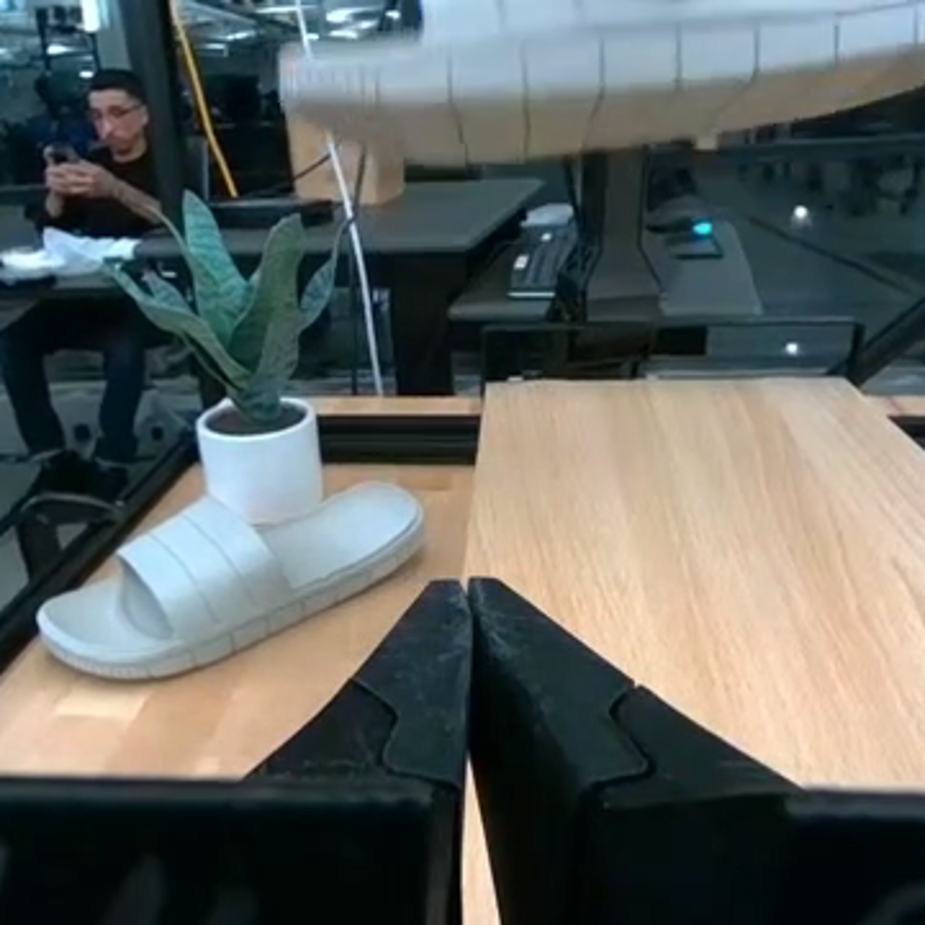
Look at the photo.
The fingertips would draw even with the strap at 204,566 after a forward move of 13.9 inches.
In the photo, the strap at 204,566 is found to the left of the gripper.
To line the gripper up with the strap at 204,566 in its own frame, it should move 4.8 inches to the left and 6.6 inches down.
